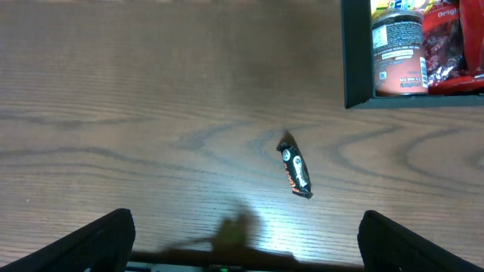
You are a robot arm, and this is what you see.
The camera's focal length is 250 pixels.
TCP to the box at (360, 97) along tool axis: 22.1 cm
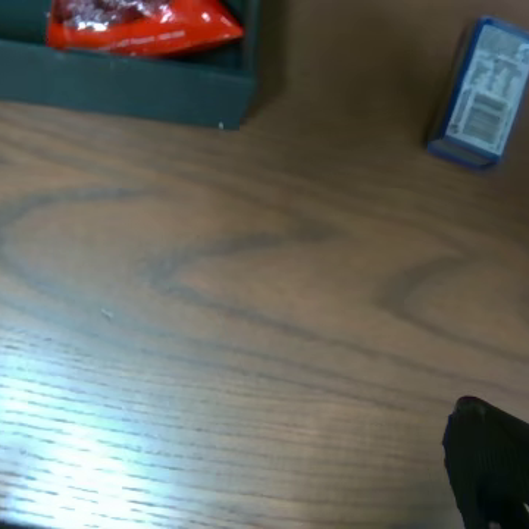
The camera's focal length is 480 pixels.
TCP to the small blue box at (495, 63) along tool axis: 21.8 cm
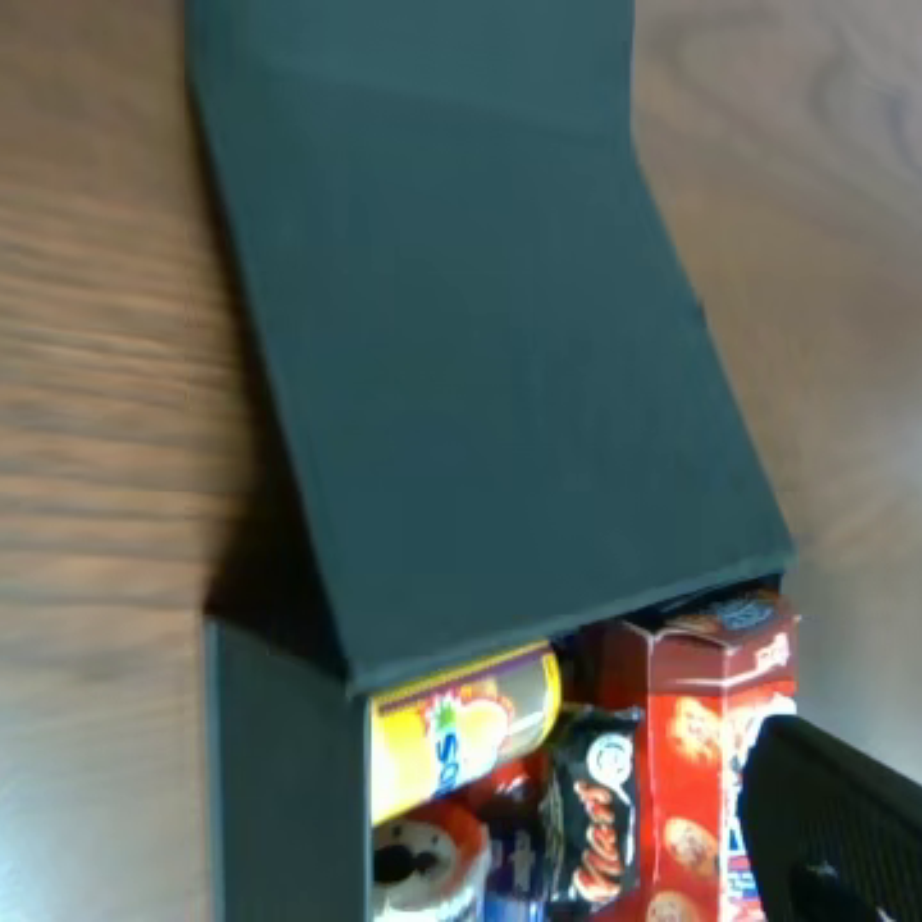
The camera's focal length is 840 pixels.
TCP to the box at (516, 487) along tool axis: 14.0 cm
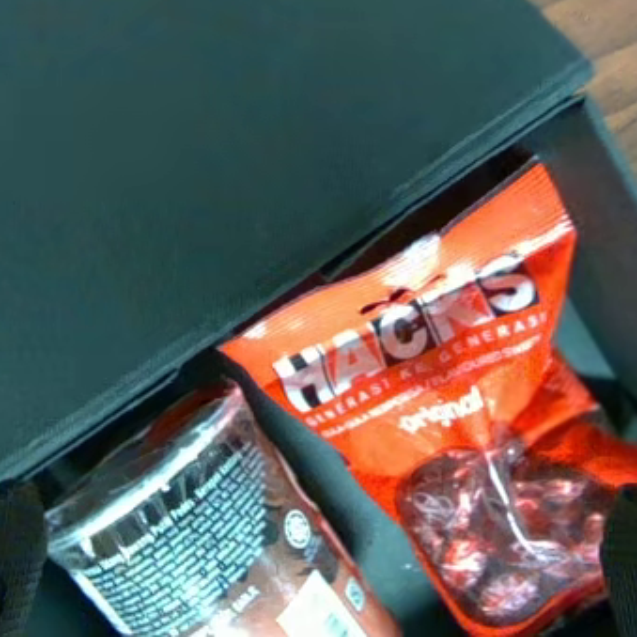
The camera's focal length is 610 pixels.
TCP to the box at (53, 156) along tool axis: 8.2 cm
